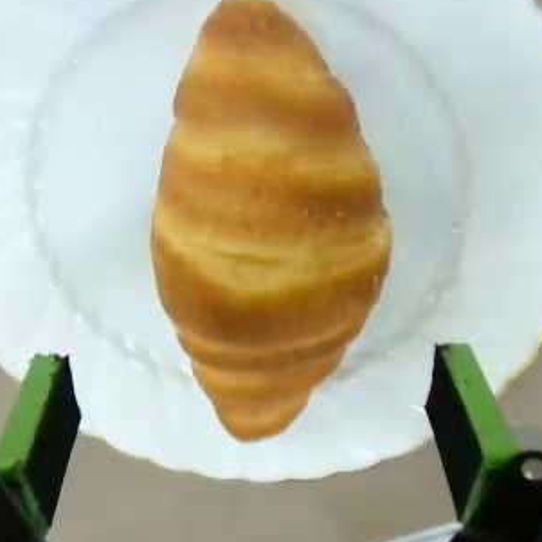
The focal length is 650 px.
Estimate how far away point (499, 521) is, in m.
0.081
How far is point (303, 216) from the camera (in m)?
0.162
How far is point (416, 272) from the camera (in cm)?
20.1
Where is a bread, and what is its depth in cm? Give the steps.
Location: (271, 238)
Edge pixels: (152, 237), (381, 188)
Size in pixels = √((381 − 152)² + (237 − 188)²) = 234 px
Physical size ≈ 6.4 cm
Distance = focal length × physical size / size in pixels = 650 × 6.4 / 234 = 17.8 cm
